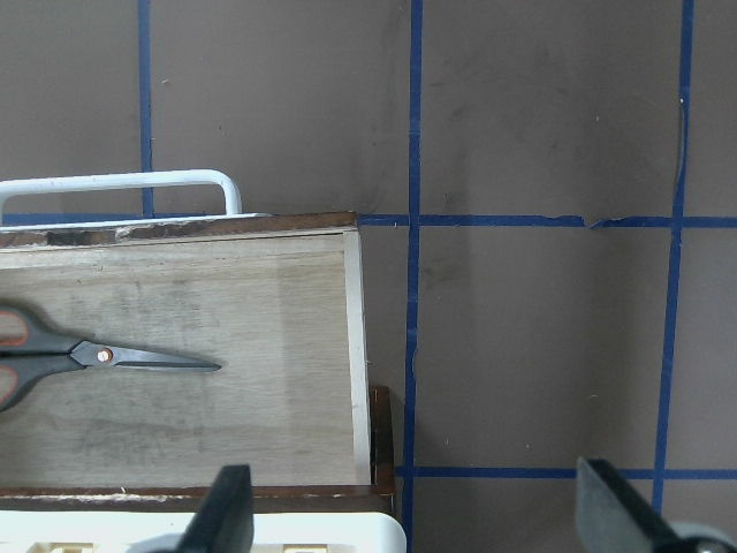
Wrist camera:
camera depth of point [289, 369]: 15 in
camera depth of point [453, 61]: 18 in
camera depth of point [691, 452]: 20 in
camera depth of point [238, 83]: 19 in
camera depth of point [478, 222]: 19 in
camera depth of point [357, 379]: 13 in
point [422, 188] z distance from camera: 19 in
